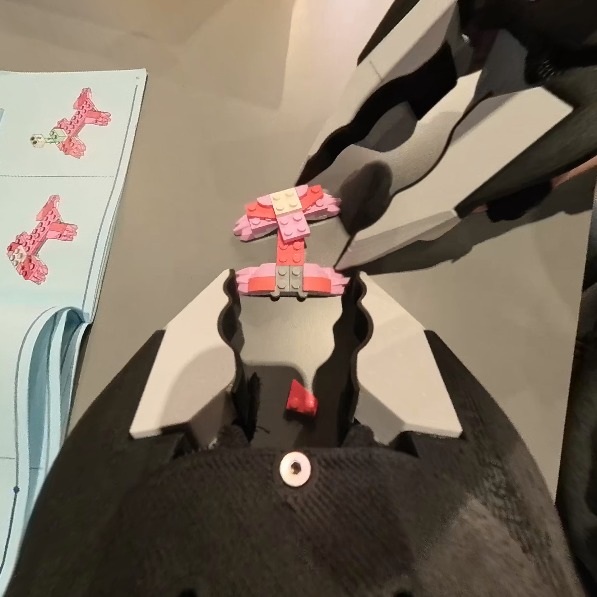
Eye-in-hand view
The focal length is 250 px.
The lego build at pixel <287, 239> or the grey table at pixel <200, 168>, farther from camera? The grey table, I'd say.
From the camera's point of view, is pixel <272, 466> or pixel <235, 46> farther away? Pixel <235, 46> sits farther back.
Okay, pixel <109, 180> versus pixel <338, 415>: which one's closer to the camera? That's pixel <338, 415>.
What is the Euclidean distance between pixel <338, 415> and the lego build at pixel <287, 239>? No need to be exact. That's roughly 4 inches.
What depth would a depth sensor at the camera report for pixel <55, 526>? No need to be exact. About 2 inches from the camera.
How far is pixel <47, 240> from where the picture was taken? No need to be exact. Looks like 6 inches.
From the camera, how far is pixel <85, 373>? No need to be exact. It's about 6 inches away.
